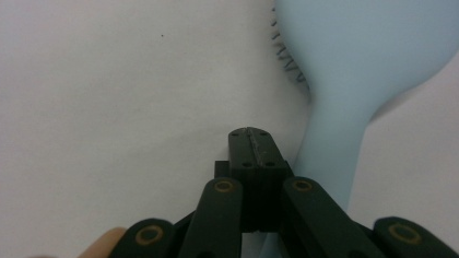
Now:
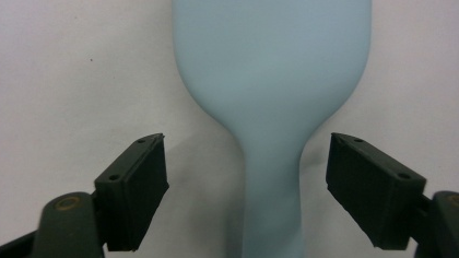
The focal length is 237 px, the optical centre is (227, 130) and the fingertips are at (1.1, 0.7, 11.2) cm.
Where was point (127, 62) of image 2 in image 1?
[199, 38]
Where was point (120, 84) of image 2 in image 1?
[191, 59]
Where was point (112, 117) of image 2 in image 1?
[182, 92]
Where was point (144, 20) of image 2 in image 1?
out of view
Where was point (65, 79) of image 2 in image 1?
[134, 54]
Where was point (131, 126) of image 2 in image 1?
[202, 101]
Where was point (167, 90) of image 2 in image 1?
[240, 65]
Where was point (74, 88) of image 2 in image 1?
[144, 63]
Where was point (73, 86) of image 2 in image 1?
[143, 62]
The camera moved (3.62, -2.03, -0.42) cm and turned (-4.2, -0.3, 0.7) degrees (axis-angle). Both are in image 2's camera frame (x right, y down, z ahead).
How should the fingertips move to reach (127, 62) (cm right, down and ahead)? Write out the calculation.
Match in image 1: (199, 38)
Lens distortion: small
With the camera's turn undone = (199, 38) rotated by (4.2, 0.3, -0.7) degrees = (198, 18)
Shift in x = 198 - 127 = 71 px
Pixels from centre = 198 - 227 = -29 px
Depth = (focal length * move right - pixels from centre * move ahead) / shift = (237 * 3.62 - (-29) * (-0.42)) / 71 = (857.94 - 12.18) / 71 = 845.76 / 71 = 11.9 cm
Right of the camera = (x - centre x) * depth / focal length = (127 - 227) * 11.9 / 237 = -5.0 cm
Down from the camera = (y - centre y) * depth / focal length = (62 - 130) * 11.9 / 237 = -3.4 cm
From the fingertips = (right, down, depth) - fingertips = (-5.0, -3.4, 11.9) - (1.1, 0.7, 11.2) = (-6.1, -4.1, 0.7) cm
Between the fingers? no
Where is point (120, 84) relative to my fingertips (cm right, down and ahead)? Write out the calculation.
Match in image 1: (191, 59)
Lens distortion: small
With the camera's turn undone = (191, 59) rotated by (4.2, 0.3, -0.7) degrees = (190, 40)
Shift in x = 190 - 120 = 70 px
Pixels from centre = 190 - 227 = -37 px
Depth = (focal length * move right - pixels from centre * move ahead) / shift = (237 * 3.62 - (-37) * (-0.42)) / 70 = (857.94 - 15.54) / 70 = 842.4 / 70 = 12.0 cm
Right of the camera = (x - centre x) * depth / focal length = (120 - 227) * 12.0 / 237 = -5.4 cm
Down from the camera = (y - centre y) * depth / focal length = (84 - 130) * 12.0 / 237 = -2.3 cm
From the fingertips = (right, down, depth) - fingertips = (-5.4, -2.3, 12.0) - (1.1, 0.7, 11.2) = (-6.5, -3.0, 0.8) cm
Between the fingers? no
